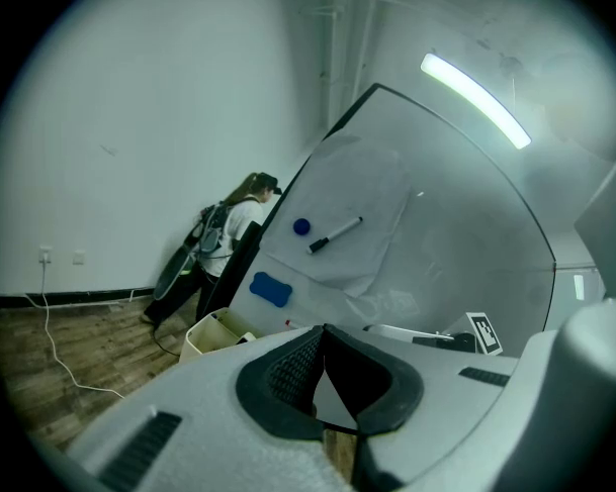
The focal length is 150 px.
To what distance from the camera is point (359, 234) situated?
26.7 centimetres

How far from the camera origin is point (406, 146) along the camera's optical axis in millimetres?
290

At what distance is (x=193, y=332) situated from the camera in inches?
7.40

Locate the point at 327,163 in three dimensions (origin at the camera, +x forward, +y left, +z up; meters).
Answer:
(0.284, -0.037, 0.167)

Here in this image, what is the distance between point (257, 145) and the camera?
1.503m

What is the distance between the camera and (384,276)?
10.04 inches

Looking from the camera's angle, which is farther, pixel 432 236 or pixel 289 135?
pixel 289 135

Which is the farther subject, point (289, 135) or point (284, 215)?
point (289, 135)

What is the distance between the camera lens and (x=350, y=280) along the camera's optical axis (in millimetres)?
250

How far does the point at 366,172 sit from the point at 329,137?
10.6cm

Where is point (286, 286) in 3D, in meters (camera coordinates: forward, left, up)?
(0.259, 0.037, -0.070)

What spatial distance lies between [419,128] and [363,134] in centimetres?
18.1

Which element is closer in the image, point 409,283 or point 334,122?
point 409,283

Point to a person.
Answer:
[228,234]

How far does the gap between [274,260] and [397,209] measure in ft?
0.815

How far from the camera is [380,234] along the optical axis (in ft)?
0.859

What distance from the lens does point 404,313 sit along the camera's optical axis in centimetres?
24.1

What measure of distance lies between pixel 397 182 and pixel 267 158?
1.877 meters
